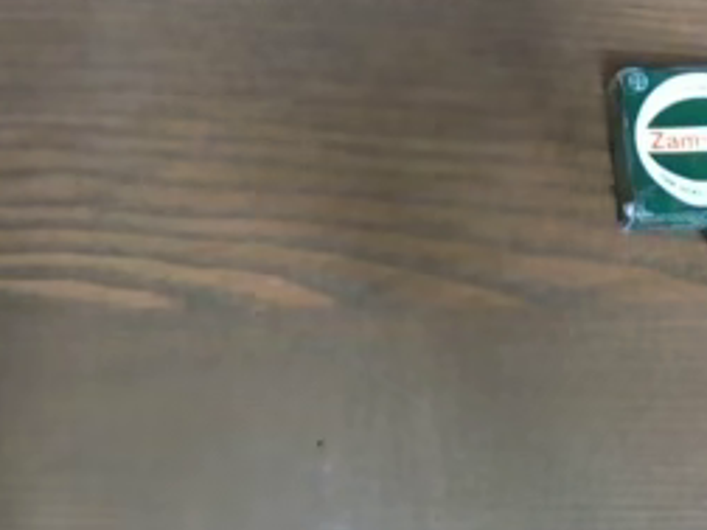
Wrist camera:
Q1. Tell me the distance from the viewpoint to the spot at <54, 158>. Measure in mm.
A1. 397 mm from the camera.

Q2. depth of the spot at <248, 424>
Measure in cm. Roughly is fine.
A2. 36 cm from the camera.

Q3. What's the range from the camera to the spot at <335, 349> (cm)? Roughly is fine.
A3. 37 cm.

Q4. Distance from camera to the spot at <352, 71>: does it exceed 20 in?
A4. no

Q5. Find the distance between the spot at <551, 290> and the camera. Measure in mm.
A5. About 364 mm from the camera.

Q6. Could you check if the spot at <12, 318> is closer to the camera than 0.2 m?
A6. no

